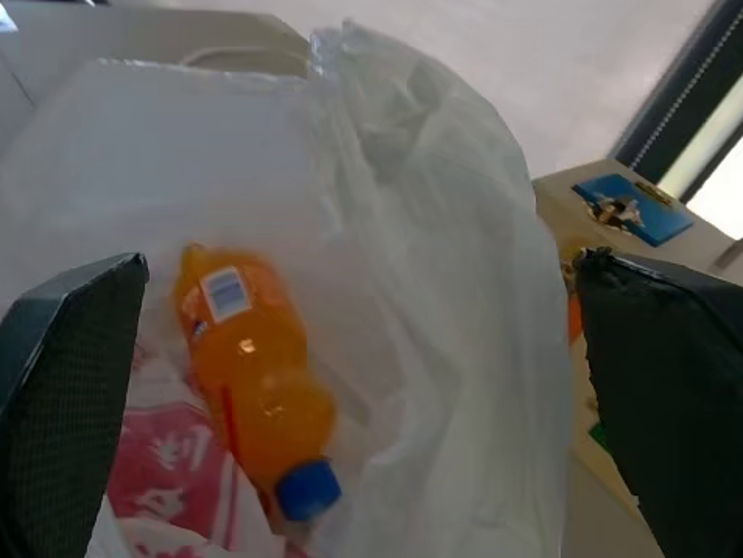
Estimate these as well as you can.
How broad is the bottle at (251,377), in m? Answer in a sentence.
A gripper closing on the bottle at (251,377) needs an opening of about 0.047m.
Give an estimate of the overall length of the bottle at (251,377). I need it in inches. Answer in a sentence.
Tip to tip, the bottle at (251,377) measures about 5.1in.
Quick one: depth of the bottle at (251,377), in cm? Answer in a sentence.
The range from the camera to the bottle at (251,377) is 25.9cm.
